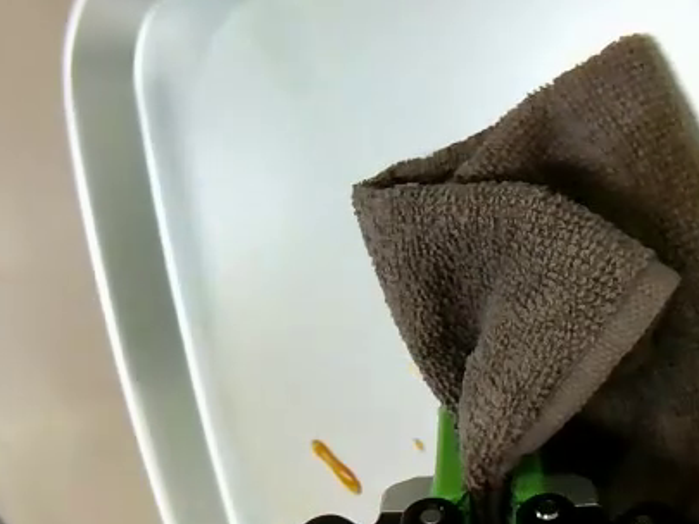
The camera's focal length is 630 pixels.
Prompt: Estimate the distance between the camera and the towel @ (579, 330).
Response: Along the camera's viewing axis, the towel @ (579, 330) is 108 millimeters out.

Prompt: Farther one, pixel (663, 366) or pixel (473, 61)?
Response: As for pixel (663, 366) and pixel (473, 61), the farther away is pixel (473, 61).

Prompt: Is pixel (365, 461) further back in the scene than pixel (646, 481)? Answer yes or no.
Response: Yes.

Prompt: Pixel (304, 347) or pixel (114, 467), farther from camera?
Response: In this photo, of pixel (304, 347) and pixel (114, 467), the more distant one is pixel (114, 467).

Prompt: Is pixel (308, 283) in excess of 130 millimeters from the lens? Answer yes or no.
Response: Yes.

Prompt: Compute the norm of the vector from pixel (473, 61) to the towel @ (579, 330).
Response: Measured in 3D, the distance from pixel (473, 61) to the towel @ (579, 330) is 70 millimeters.

Prompt: How far is pixel (365, 461) to pixel (304, 347)?
Response: The segment joining pixel (365, 461) and pixel (304, 347) has a length of 42 millimeters.

